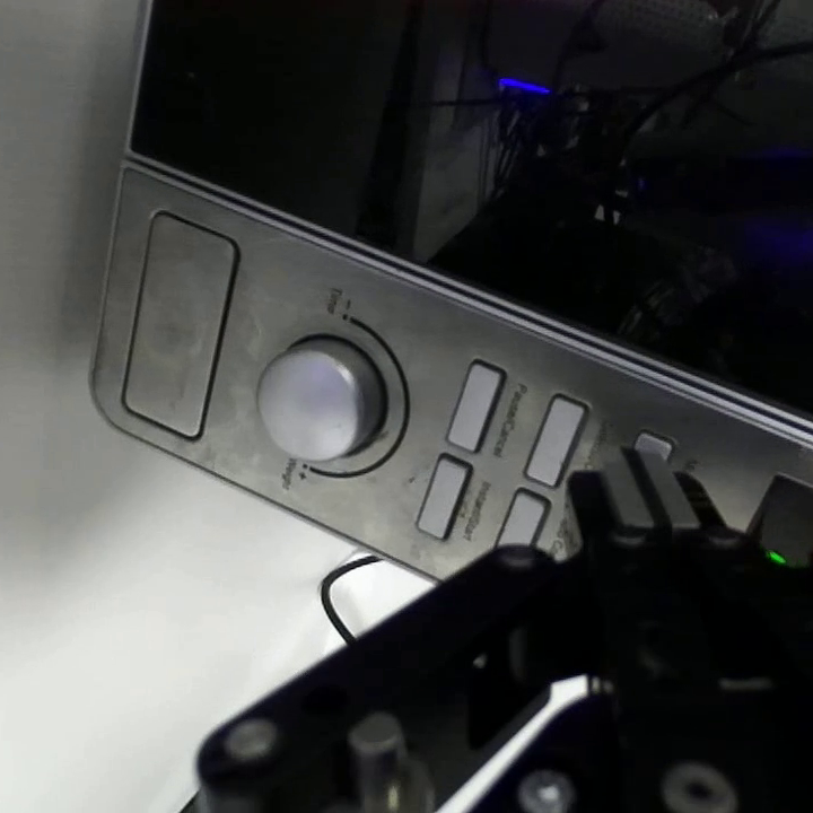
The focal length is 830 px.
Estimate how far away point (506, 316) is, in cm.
19.8
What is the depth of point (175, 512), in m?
0.370
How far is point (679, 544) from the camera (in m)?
0.131
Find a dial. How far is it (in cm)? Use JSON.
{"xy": [318, 402], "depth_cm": 20.8}
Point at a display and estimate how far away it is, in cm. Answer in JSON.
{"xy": [809, 515], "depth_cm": 18.7}
